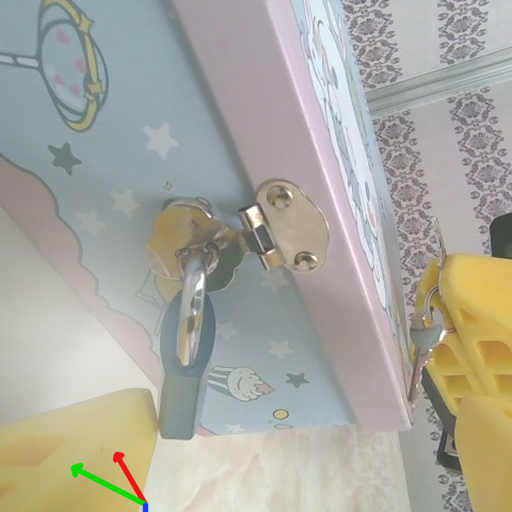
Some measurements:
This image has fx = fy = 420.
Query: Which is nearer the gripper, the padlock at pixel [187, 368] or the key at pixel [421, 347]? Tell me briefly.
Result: The padlock is nearest.
